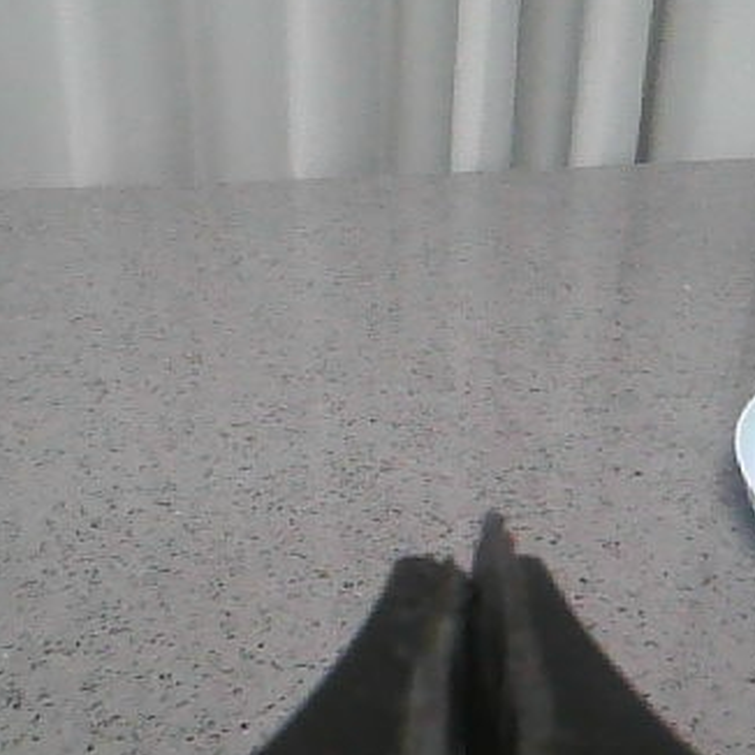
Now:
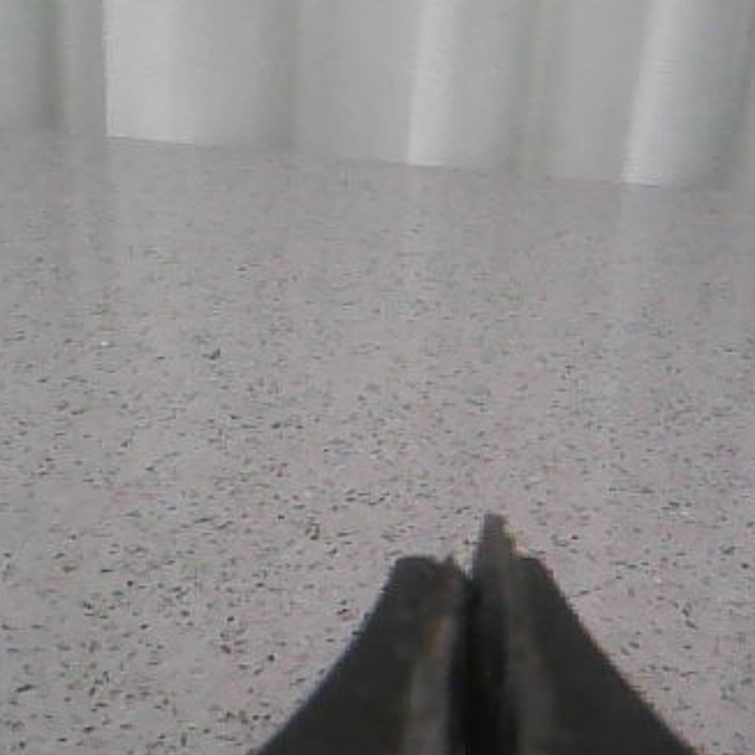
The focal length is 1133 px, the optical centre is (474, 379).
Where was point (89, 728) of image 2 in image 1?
out of view
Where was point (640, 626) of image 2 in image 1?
hidden
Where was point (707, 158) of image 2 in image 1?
[369, 142]
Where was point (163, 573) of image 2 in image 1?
out of view
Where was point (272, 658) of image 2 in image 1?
out of view
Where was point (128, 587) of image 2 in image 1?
out of view
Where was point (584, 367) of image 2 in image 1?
[263, 432]
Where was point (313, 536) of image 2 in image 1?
[15, 702]
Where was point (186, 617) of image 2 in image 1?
out of view
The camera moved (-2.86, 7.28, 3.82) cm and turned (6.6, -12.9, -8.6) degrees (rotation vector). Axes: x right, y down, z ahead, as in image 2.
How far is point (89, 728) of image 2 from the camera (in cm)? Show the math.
Same point in image 1: out of view, so can't triangulate
Depth ≈ 22.2 cm
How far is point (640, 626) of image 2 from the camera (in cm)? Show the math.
Same point in image 1: hidden, so can't triangulate
Depth ≈ 26.9 cm
